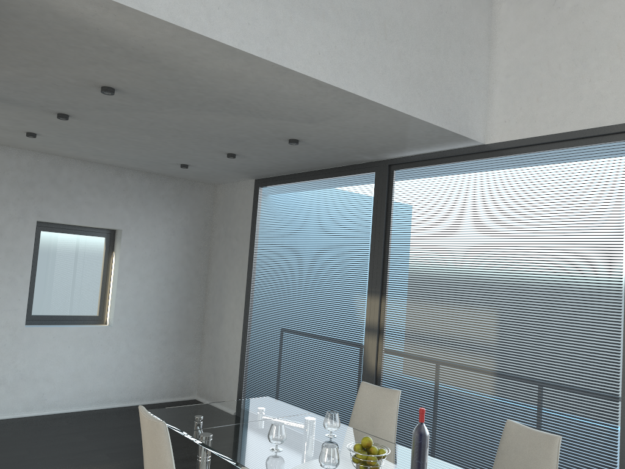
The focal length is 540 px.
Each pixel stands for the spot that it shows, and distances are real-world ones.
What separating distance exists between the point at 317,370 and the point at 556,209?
265cm

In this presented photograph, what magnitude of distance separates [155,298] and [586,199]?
4.79 meters

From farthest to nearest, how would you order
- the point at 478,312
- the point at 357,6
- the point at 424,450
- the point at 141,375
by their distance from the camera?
the point at 141,375
the point at 478,312
the point at 357,6
the point at 424,450

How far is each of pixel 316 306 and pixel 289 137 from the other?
1.81m

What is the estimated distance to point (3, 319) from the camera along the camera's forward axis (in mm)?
5394

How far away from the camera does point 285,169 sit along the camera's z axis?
18.2ft

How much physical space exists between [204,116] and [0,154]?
9.21ft

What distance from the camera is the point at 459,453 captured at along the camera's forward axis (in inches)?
155

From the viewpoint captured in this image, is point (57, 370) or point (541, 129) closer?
point (541, 129)

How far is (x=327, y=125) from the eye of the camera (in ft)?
12.5

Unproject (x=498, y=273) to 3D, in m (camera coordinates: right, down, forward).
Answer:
(1.32, 0.28, 3.86)

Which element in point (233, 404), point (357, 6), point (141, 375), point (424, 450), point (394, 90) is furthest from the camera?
point (141, 375)

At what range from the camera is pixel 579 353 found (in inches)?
132

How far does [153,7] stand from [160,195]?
4340mm

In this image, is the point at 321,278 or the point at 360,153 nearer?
the point at 360,153

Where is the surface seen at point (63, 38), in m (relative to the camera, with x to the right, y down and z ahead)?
(-1.21, -0.96, 2.64)

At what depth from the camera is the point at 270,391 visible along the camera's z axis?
5675 millimetres

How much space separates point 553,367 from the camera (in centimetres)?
347

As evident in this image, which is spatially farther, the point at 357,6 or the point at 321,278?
the point at 321,278

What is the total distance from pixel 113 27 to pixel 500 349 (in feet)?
10.2

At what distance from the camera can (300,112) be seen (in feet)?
11.7

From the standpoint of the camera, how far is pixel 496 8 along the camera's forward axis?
4.06 m

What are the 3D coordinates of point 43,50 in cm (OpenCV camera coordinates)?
(-140, -96, 282)
